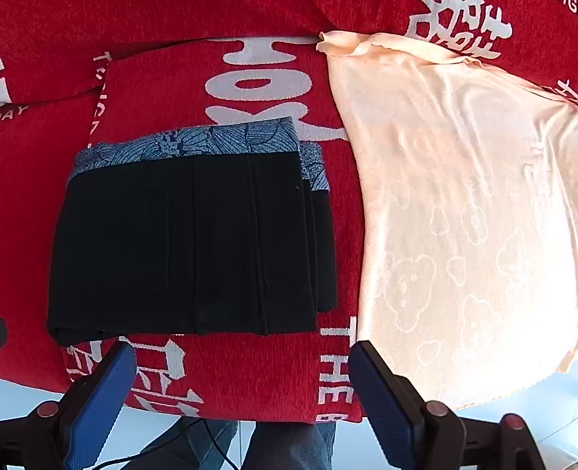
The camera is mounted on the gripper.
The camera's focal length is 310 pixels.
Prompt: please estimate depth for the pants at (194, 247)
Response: About 10.2 inches

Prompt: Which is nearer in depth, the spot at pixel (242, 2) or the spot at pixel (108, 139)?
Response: The spot at pixel (242, 2)

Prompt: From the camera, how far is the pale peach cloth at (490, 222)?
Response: About 12.6 inches

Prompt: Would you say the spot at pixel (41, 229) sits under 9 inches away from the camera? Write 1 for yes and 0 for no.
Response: 0

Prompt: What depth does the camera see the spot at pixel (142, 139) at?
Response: About 10.3 inches

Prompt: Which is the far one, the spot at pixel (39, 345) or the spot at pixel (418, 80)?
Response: The spot at pixel (418, 80)

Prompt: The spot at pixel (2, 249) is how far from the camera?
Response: About 11.9 inches

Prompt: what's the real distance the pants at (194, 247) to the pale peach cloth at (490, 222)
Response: About 13.4 inches

